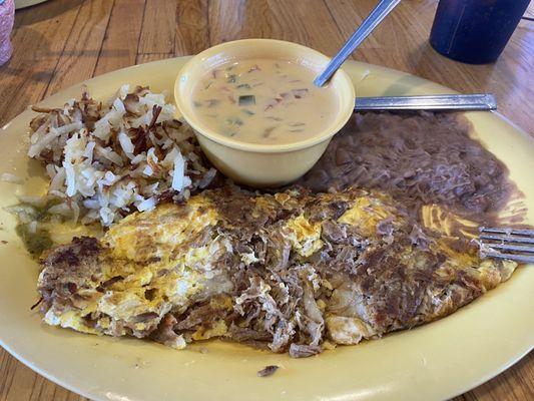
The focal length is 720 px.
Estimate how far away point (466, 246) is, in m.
0.380
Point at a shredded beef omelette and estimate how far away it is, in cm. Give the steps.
Pixel: (262, 272)
Edges: (38, 284), (515, 264)
Size in the image = sqrt((515 - 38)^2 + (284 - 264)^2) = 477 px
Real size ≈ 24.1 cm
Depth = focal length * real size / size in the image = 720 * 24.1 / 477 = 36.4 cm
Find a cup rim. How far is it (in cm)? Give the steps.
Pixel: (262, 147)
Edges: (174, 91), (353, 111)
Size in the image = sqrt((353 - 174)^2 + (111 - 91)^2) = 180 px
Real size ≈ 9.6 cm
Depth = focal length * real size / size in the image = 720 * 9.6 / 180 = 38.4 cm
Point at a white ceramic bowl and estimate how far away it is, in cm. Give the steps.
Pixel: (254, 153)
Edges: (180, 71), (325, 149)
Size in the image = sqrt((325 - 180)^2 + (149 - 71)^2) = 165 px
Real size ≈ 9.0 cm
Depth = focal length * real size / size in the image = 720 * 9.0 / 165 = 39.3 cm
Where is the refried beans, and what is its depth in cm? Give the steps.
Pixel: (417, 162)
Edges: (329, 148), (515, 186)
Size in the image = sqrt((515 - 329)^2 + (186 - 148)^2) = 190 px
Real size ≈ 11.1 cm
Depth = focal length * real size / size in the image = 720 * 11.1 / 190 = 42.1 cm
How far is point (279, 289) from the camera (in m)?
0.360
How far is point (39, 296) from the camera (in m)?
0.354
